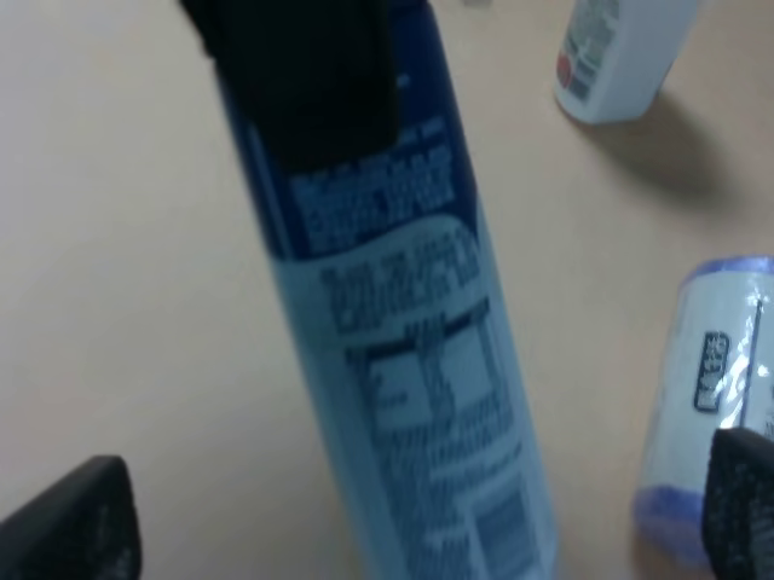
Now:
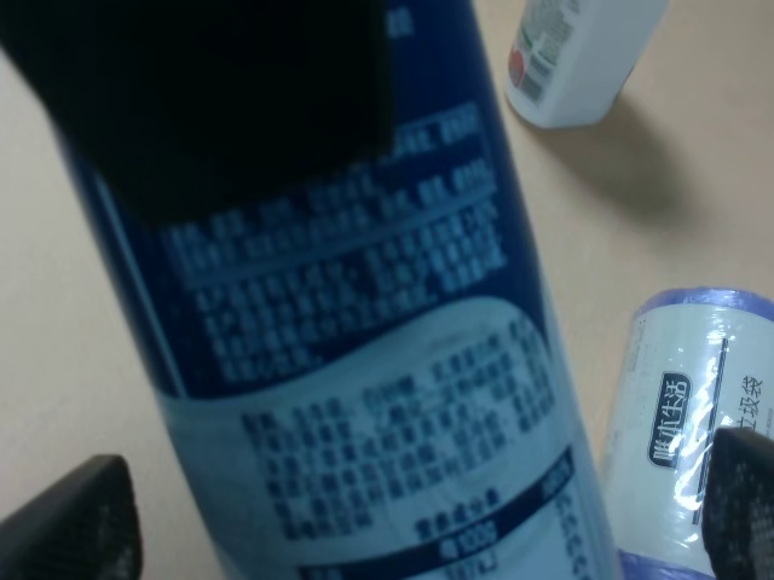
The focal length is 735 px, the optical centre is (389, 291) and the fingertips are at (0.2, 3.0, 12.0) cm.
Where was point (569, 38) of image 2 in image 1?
[611, 41]
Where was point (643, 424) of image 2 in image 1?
[688, 378]
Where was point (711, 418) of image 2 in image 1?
[749, 370]
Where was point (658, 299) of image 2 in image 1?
[698, 269]
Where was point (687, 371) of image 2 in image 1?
[726, 330]
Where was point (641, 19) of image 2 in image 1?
[676, 22]
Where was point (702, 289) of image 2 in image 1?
[738, 258]
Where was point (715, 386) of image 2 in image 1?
[751, 341]
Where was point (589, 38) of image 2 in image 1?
[629, 40]
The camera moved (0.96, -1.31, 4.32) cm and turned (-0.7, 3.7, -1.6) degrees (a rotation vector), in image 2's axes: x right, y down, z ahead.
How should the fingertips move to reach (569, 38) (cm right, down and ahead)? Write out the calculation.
Same point in image 1: (611, 41)
Lens distortion: small
Corrected for the turn = (611, 41) rotated by (0.7, -3.7, 1.6) degrees = (568, 41)
Disparity in y = 41 - 38 = 3 px, too small to triangulate
Depth ~ 32.1 cm
Right of the camera = (x - centre x) * depth / focal length = (569 - 389) * 32.1 / 735 = 7.9 cm
Down from the camera = (y - centre y) * depth / focal length = (38 - 291) * 32.1 / 735 = -11.0 cm
Offset = (right, down, depth) - fingertips = (7.9, -11.0, 32.1) - (0.2, 3.0, 12.0) = (7.7, -14.0, 20.1) cm
Would the fingertips close on that exact spot? no
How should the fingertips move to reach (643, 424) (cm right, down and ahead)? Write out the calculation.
Same point in image 1: (688, 378)
Lens distortion: small
Corrected for the turn = (688, 378) rotated by (0.7, -3.7, 1.6) degrees = (631, 374)
Disparity in y = 374 - 424 = -50 px
Pixels from centre = 374 - 291 = 83 px
Depth = (focal length * move down - pixels from centre * move ahead) / disparity = (735 * (-1.31) - 83 * 4.32) / (-50) = (-962.85 - 358.56) / (-50) = -1321.41 / (-50) = 26.4 cm
Right of the camera = (x - centre x) * depth / focal length = (643 - 389) * 26.4 / 735 = 9.1 cm
Down from the camera = (y - centre y) * depth / focal length = (424 - 291) * 26.4 / 735 = 4.8 cm
Offset = (right, down, depth) - fingertips = (9.1, 4.8, 26.4) - (0.2, 3.0, 12.0) = (8.9, 1.8, 14.4) cm
Would the fingertips close on that exact spot? no
